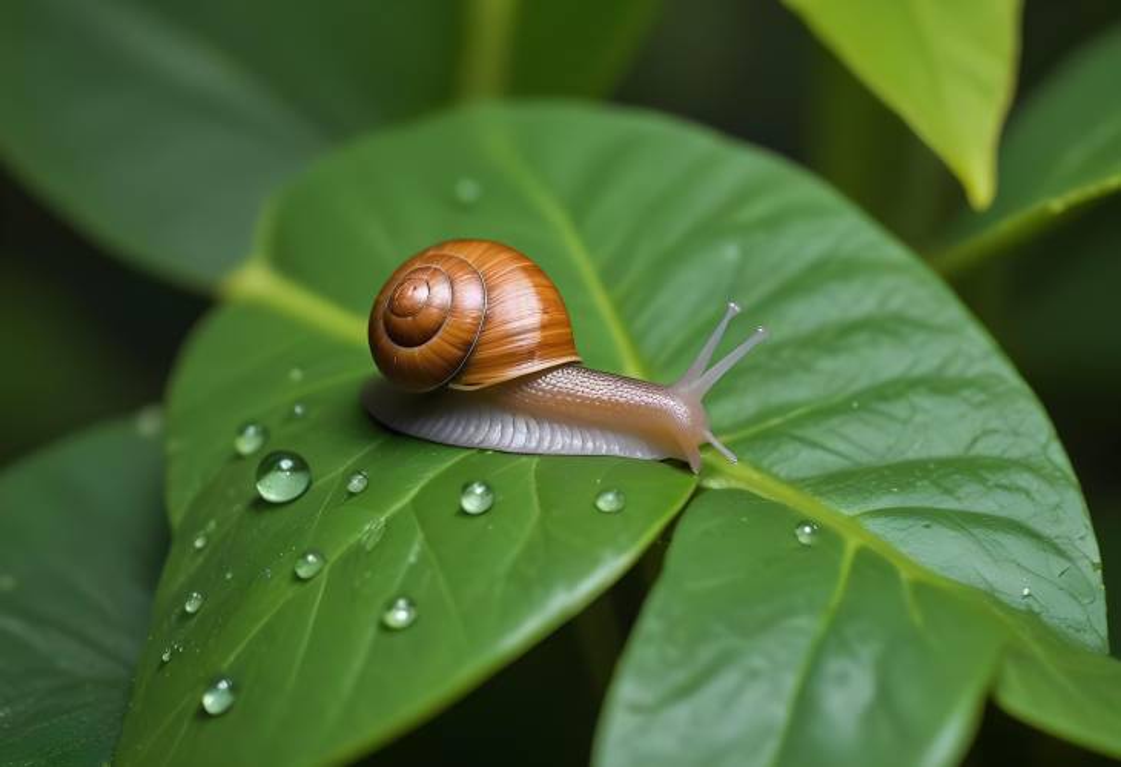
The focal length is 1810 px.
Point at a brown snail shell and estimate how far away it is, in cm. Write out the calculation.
Pixel: (469, 318)
Endpoints: (369, 326), (567, 312)
Apparent size = sqrt((567 - 369)^2 + (326 - 312)^2) = 198 px
Real size ≈ 2.2 cm
Distance from the camera = focal length * real size / apparent size = 1810 * 2.2 / 198 = 20.1 cm
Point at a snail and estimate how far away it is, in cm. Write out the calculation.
Pixel: (519, 366)
Endpoints: (372, 320), (734, 455)
Apparent size = sqrt((734 - 372)^2 + (455 - 320)^2) = 386 px
Real size ≈ 4.2 cm
Distance from the camera = focal length * real size / apparent size = 1810 * 4.2 / 386 = 19.7 cm
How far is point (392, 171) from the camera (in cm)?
24.6
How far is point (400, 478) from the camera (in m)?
0.186
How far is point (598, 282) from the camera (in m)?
0.218
